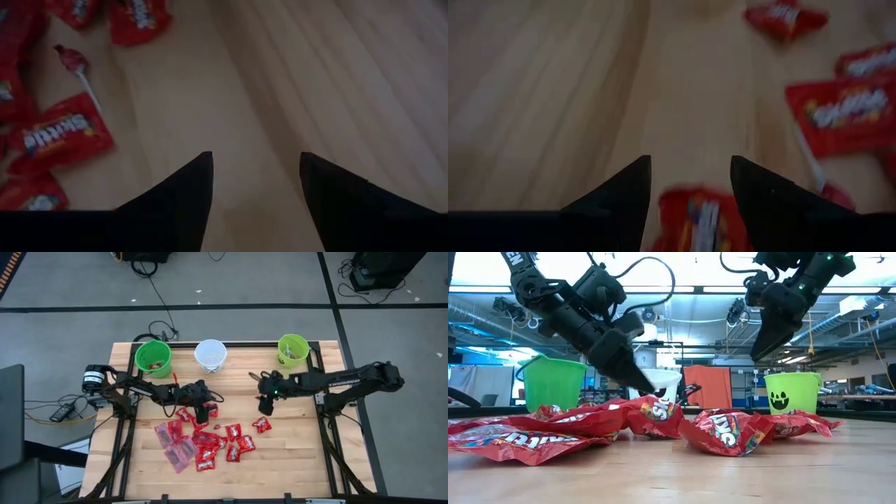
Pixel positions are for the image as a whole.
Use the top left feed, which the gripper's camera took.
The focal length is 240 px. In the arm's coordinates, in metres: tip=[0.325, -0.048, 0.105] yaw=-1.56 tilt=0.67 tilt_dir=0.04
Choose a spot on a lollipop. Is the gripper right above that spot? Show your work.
Lollipop: at (75, 63)
Where the gripper would land: (250, 180)
Gap right in the picture ≈ -0.176 m
Gap up in the picture ≈ 0.112 m
Picture right, in the arm's axes = (cos(yaw), sin(yaw)) = (cos(-1.56), sin(-1.56)) = (0.011, -1.000)
Picture up, in the arm's axes = (-sin(yaw), cos(yaw)) = (1.000, 0.011)
Move = gap right * picture right + gap up * picture up = -0.176 * (0.011, -1.000) + 0.112 * (1.000, 0.011) = (0.110, 0.177) m
Goal = tip + move = (0.325, -0.048) + (0.110, 0.177) = (0.435, 0.129) m
Length of the move = sqrt(0.110^2 + 0.177^2) = 0.208 m
Lined up (within 0.02 m)? 0.208 >= 0.02, so no
